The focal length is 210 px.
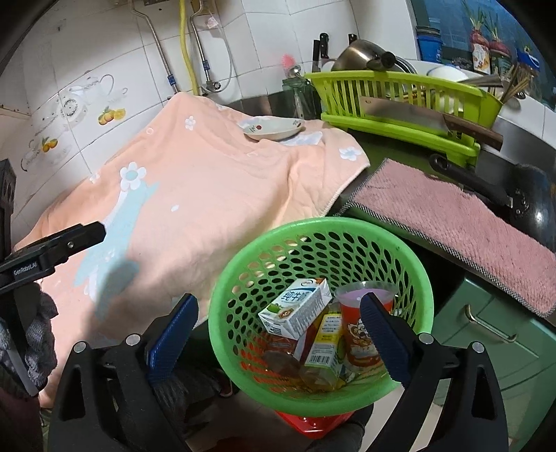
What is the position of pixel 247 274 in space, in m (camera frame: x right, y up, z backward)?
(-0.044, -0.056, -0.309)

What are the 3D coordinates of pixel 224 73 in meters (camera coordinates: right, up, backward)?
(-0.203, 0.628, -0.629)

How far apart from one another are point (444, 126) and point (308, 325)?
16.39 inches

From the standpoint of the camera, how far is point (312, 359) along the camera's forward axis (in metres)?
0.250

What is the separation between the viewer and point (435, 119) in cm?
26.0

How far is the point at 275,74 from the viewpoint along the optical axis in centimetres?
62.1

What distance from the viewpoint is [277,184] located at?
343 millimetres

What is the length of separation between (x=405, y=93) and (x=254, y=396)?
0.522 m

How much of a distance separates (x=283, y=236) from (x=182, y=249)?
0.153 metres

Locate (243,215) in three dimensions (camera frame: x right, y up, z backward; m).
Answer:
(-0.051, 0.033, -0.321)

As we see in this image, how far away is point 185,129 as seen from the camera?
553 mm

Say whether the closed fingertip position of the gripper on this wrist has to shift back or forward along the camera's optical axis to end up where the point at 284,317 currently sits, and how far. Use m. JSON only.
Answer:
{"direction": "forward", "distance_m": 0.151}

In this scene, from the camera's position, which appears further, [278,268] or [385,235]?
[278,268]

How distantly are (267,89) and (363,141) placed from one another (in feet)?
1.437

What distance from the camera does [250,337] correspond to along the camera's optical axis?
11.61 inches

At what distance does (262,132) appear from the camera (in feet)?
1.975

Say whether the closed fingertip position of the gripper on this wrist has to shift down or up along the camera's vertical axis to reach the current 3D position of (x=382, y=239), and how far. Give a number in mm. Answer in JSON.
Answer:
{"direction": "up", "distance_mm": 32}

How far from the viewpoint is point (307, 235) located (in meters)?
0.331

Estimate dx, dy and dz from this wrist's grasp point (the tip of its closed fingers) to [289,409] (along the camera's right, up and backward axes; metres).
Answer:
(0.010, -0.118, -0.016)

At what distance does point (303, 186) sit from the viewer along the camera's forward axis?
344 millimetres

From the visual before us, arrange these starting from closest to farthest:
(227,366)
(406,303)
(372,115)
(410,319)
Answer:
(227,366)
(410,319)
(406,303)
(372,115)

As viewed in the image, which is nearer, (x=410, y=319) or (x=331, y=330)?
(x=410, y=319)

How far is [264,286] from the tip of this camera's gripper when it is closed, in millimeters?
222

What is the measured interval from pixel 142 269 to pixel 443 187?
48.7cm

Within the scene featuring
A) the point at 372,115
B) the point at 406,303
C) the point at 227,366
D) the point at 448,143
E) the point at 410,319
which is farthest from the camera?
the point at 372,115

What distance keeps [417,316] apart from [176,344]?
0.233m
